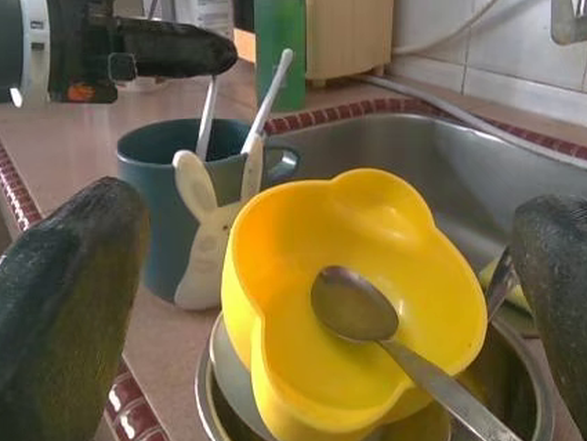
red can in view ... no
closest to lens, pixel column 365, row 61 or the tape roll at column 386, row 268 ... not in view
